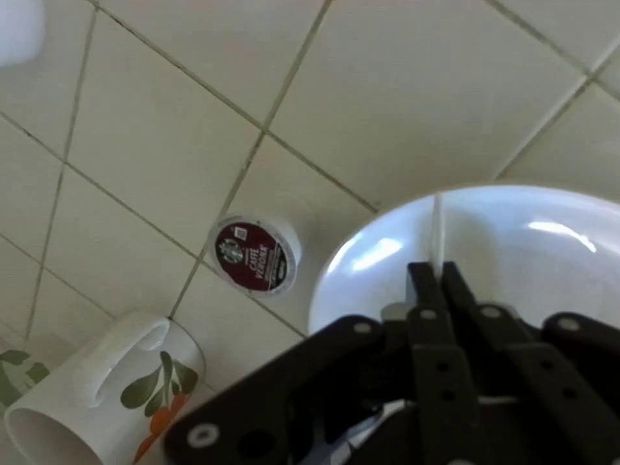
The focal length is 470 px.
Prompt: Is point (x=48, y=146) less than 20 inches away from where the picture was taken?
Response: yes

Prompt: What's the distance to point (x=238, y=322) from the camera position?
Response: 13.6 inches

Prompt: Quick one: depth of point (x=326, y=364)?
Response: 4.1 inches

